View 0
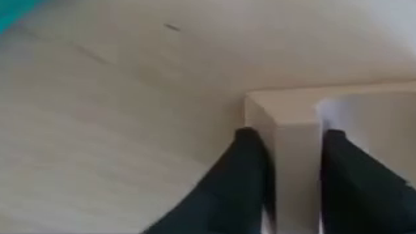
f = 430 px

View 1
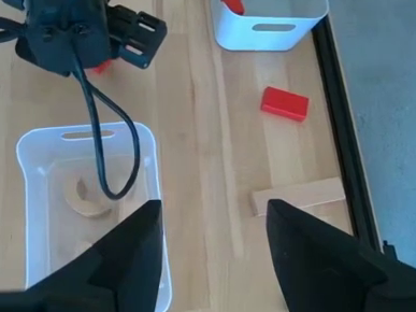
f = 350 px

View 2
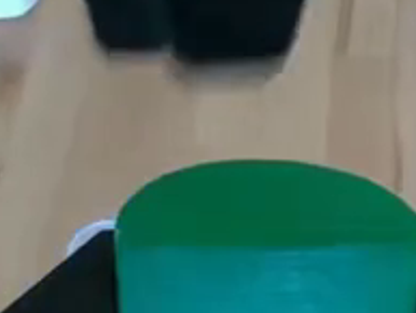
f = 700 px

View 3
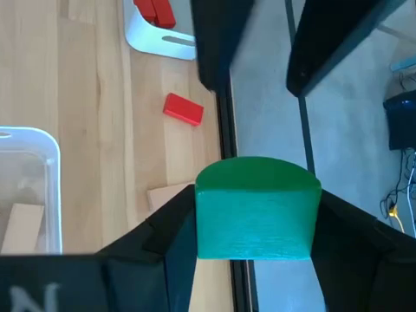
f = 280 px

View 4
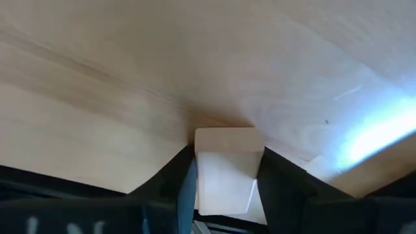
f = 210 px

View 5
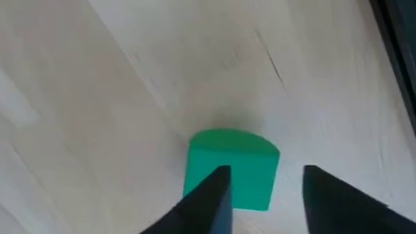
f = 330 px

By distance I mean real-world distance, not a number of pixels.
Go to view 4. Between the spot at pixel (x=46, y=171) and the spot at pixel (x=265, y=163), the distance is twelve centimetres.
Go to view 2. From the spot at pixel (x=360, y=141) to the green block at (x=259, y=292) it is forty-two centimetres.
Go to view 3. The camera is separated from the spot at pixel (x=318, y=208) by nine centimetres.
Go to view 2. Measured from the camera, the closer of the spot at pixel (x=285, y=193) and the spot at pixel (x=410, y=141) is the spot at pixel (x=285, y=193).
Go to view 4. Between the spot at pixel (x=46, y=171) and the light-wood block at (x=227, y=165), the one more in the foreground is the light-wood block at (x=227, y=165).
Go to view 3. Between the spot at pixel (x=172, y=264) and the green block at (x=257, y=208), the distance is three centimetres.
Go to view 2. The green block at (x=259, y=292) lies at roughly nine centimetres from the camera.
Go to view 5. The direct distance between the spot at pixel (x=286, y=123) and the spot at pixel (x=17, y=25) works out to twelve centimetres.
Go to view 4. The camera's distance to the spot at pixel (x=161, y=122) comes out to nine centimetres.
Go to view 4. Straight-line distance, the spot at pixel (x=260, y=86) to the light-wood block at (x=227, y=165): four centimetres.
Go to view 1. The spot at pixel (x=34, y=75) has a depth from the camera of forty-four centimetres.
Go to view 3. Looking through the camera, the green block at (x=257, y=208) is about nine centimetres away.
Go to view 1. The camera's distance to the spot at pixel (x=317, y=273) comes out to eight centimetres.
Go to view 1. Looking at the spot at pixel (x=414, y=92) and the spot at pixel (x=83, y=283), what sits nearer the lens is the spot at pixel (x=83, y=283).
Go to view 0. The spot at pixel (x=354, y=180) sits eight centimetres from the camera.
